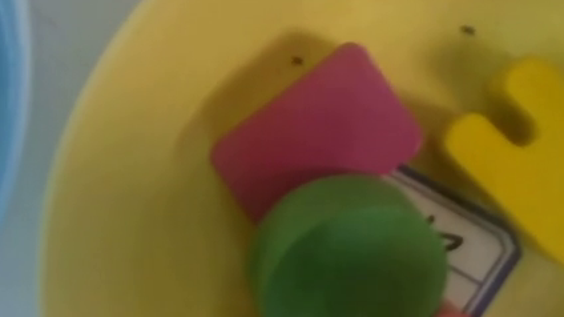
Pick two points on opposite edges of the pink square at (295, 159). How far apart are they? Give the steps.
True size: about 3.3 cm
Edge pixels: (238, 201), (392, 90)
Apparent size = sqrt((392 - 238)^2 + (201 - 90)^2) = 190 px
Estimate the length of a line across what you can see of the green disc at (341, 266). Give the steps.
True size: about 3.2 cm
Edge pixels: (254, 293), (442, 237)
Apparent size = sqrt((442 - 254)^2 + (293 - 237)^2) = 196 px
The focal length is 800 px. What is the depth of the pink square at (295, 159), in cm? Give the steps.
Distance = focal length * true size / apparent size = 800 * 3.3 / 190 = 13.9 cm
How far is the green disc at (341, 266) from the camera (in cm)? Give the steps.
Distance = focal length * true size / apparent size = 800 * 3.2 / 196 = 13.1 cm
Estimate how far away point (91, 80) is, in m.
0.115
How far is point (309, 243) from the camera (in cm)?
13.3
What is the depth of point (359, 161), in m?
0.143
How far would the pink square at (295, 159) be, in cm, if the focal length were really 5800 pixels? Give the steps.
Distance = focal length * true size / apparent size = 5800 * 3.3 / 190 = 100.7 cm
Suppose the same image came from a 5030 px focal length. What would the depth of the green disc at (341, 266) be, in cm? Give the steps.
Distance = focal length * true size / apparent size = 5030 * 3.2 / 196 = 82.1 cm
